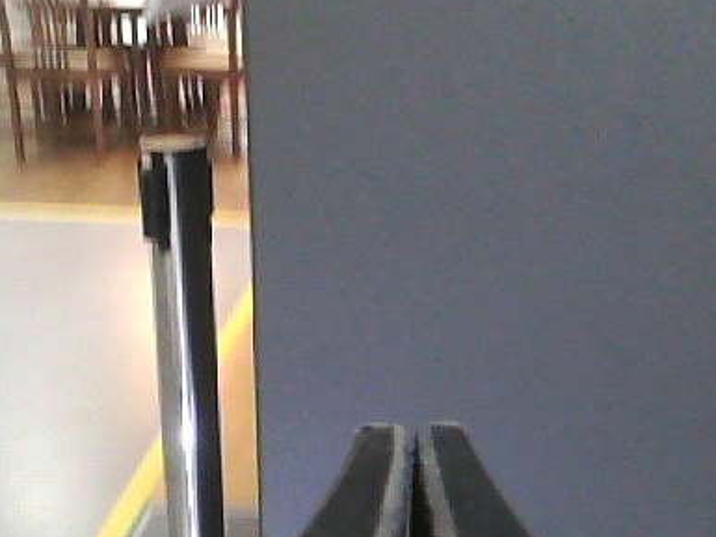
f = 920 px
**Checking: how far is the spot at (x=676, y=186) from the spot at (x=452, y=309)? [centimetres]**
13.7 centimeters

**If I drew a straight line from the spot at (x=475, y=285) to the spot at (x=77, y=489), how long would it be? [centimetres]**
162.2 centimeters

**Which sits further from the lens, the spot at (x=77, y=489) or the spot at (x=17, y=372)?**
the spot at (x=17, y=372)

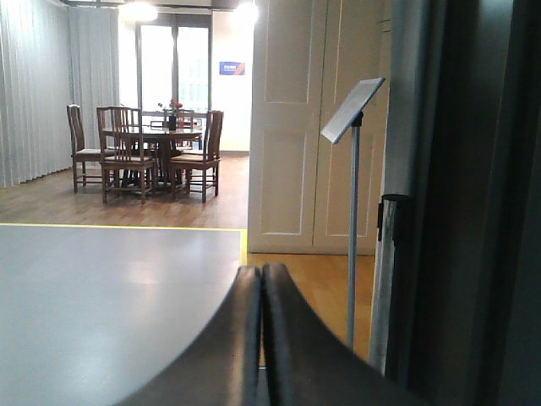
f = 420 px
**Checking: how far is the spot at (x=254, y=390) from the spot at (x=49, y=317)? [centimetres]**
233.3 centimeters

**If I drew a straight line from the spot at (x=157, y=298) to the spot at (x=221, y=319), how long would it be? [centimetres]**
237.4 centimeters

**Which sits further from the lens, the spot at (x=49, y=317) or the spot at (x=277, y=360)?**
the spot at (x=49, y=317)

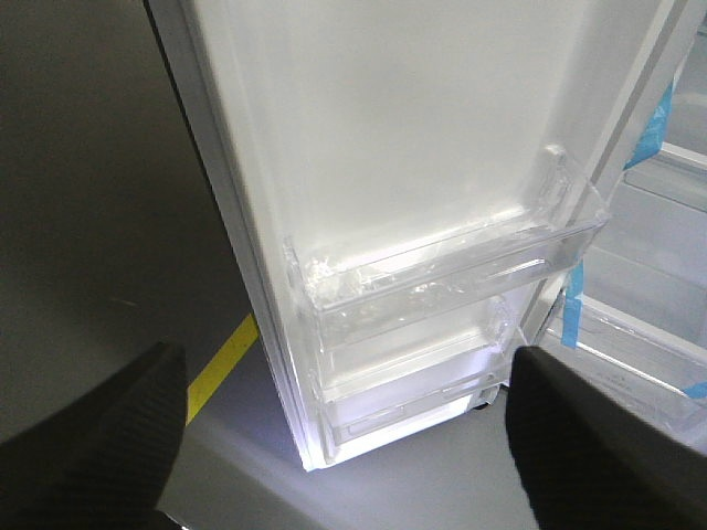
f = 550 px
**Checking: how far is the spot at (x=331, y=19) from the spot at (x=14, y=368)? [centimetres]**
120.2 centimeters

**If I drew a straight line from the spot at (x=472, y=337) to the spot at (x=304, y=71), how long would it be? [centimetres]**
48.8 centimeters

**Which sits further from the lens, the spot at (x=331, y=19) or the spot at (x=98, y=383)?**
the spot at (x=98, y=383)

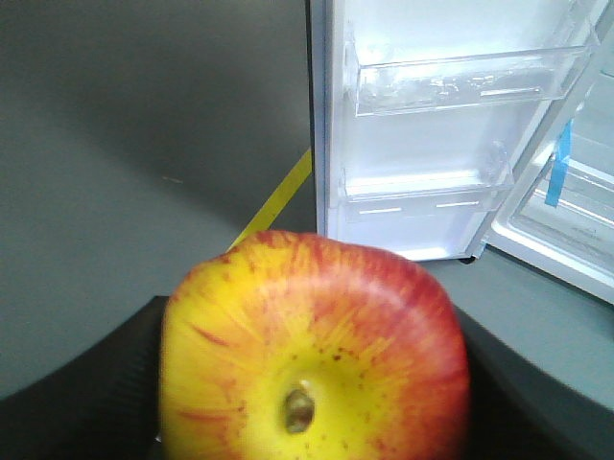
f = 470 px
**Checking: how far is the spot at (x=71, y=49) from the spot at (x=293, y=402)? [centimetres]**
202.4 centimeters

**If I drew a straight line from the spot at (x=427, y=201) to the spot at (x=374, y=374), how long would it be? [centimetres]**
77.9 centimeters

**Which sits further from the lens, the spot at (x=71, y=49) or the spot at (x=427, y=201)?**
the spot at (x=71, y=49)

